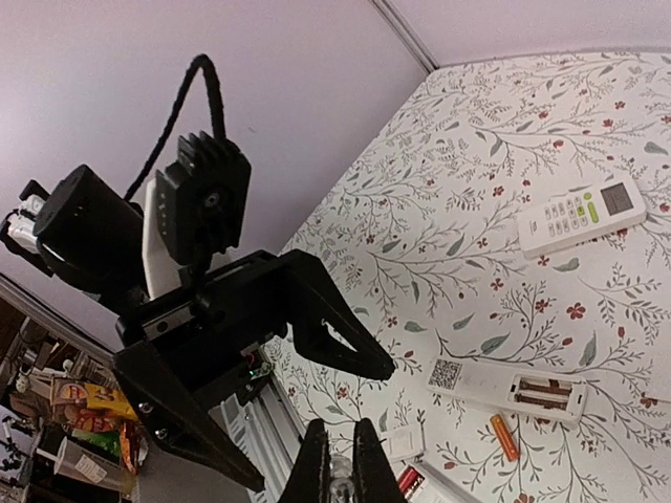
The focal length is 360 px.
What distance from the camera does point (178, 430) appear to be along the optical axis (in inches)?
5.79

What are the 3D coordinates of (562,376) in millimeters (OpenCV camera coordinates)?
(173, 97, 225)

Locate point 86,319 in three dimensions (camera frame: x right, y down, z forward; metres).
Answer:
(-0.546, 0.152, 0.640)

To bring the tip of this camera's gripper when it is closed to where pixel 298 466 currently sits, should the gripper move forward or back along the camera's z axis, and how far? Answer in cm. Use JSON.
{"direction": "back", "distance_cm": 2.5}

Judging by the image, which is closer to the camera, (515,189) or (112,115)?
(515,189)

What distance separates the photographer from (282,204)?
2.525 ft

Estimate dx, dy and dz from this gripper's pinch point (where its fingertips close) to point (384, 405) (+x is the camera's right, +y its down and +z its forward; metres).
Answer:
(0.048, 0.111, 0.257)

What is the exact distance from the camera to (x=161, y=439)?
0.470 feet

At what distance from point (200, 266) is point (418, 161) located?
0.486 m

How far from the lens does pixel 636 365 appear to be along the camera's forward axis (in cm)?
19.9

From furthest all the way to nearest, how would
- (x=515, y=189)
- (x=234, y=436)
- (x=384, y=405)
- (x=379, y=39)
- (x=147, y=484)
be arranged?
(x=379, y=39) > (x=147, y=484) > (x=234, y=436) > (x=515, y=189) > (x=384, y=405)

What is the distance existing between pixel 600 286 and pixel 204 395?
32.1 centimetres

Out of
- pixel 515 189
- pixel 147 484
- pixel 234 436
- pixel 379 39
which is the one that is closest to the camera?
pixel 515 189

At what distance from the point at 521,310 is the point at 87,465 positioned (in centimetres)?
83.7

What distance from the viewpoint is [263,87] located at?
67.9cm

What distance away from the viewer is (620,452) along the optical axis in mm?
172

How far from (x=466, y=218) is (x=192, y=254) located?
364mm

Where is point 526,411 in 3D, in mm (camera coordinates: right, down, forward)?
(146, 125, 230)

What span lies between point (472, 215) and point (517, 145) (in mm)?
129

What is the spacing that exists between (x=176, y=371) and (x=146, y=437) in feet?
2.320

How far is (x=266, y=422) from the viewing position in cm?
45.3

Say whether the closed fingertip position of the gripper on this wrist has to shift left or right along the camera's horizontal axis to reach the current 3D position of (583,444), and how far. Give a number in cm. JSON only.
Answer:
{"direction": "right", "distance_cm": 18.3}

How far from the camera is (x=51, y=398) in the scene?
550 mm

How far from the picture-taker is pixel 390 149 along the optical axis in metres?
0.674

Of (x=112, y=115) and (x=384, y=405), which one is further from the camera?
(x=112, y=115)

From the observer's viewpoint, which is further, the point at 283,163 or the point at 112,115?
the point at 283,163

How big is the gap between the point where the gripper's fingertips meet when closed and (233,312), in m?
0.103
